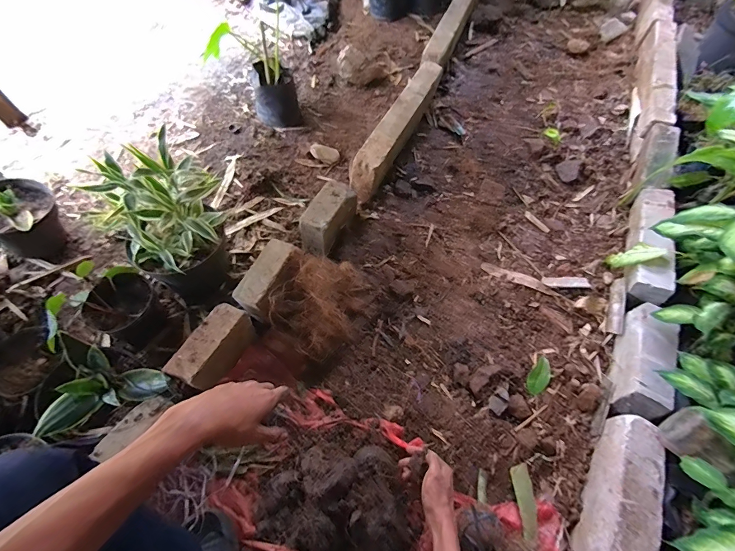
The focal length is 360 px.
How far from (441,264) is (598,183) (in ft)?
2.01

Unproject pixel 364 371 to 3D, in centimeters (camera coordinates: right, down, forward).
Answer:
(-0.7, 22.8, 84.6)

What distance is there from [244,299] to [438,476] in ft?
1.70

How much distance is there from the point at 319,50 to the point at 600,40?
3.856ft

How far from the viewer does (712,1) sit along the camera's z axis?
1594 millimetres

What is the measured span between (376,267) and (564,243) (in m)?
0.57

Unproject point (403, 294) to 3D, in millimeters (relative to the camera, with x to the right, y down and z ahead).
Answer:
(95, 52, 954)

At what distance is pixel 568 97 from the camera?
136.1 cm

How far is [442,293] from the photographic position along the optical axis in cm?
97.3

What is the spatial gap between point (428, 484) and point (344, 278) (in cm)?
46.0

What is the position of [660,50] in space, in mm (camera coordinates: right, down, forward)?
(1031, -793, 1253)

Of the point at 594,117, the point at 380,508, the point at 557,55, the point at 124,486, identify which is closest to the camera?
the point at 124,486

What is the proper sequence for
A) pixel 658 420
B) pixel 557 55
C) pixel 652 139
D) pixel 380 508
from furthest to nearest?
pixel 557 55, pixel 652 139, pixel 658 420, pixel 380 508

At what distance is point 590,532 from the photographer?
649 mm

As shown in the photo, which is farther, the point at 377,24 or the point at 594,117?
the point at 377,24

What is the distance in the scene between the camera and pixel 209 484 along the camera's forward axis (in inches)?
26.50

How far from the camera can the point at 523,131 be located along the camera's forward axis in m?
1.28

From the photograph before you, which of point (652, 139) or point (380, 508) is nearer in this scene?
point (380, 508)

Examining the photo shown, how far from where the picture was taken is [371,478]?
0.68m

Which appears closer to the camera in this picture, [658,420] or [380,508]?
[380,508]

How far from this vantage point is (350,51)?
1315 mm

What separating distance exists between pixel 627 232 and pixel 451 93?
0.79 meters

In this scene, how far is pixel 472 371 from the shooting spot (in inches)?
33.50
